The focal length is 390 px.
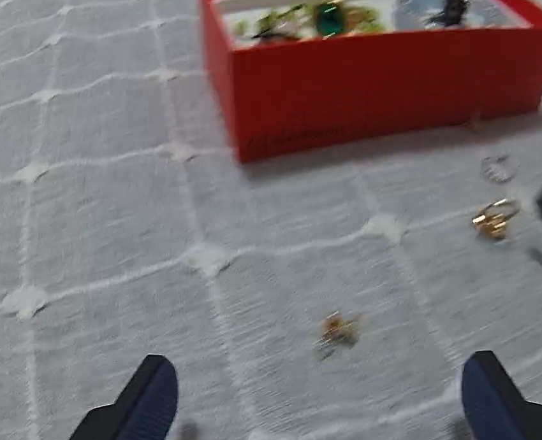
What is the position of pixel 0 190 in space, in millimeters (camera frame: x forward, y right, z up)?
(192, -128, 14)

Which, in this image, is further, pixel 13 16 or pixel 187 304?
pixel 13 16

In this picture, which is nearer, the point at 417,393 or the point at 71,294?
the point at 417,393

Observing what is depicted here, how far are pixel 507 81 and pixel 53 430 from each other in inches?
9.88

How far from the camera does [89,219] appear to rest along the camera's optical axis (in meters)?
0.178

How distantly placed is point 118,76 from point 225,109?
0.085 metres

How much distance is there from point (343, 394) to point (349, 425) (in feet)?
0.033

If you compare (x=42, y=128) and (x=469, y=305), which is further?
(x=42, y=128)

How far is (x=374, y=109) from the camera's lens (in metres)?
0.203

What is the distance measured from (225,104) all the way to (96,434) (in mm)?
159

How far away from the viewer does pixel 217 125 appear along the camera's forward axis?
22.2 centimetres

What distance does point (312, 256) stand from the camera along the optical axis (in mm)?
166

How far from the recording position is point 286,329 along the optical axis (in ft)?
0.479

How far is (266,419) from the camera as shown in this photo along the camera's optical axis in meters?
0.127

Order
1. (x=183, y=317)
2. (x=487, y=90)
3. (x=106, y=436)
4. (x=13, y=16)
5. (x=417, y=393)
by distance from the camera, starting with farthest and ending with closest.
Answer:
(x=13, y=16) → (x=487, y=90) → (x=183, y=317) → (x=417, y=393) → (x=106, y=436)

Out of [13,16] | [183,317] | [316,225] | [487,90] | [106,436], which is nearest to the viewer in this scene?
[106,436]

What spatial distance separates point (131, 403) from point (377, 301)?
0.092m

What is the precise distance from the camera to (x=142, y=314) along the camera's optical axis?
15.1cm

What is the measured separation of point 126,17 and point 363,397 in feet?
0.988

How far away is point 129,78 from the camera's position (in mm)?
250

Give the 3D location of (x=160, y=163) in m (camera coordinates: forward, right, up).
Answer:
(0.201, -0.049, 0.025)

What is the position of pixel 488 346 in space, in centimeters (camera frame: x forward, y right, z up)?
(13.9, 7.2, -4.3)

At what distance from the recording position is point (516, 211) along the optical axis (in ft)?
0.595
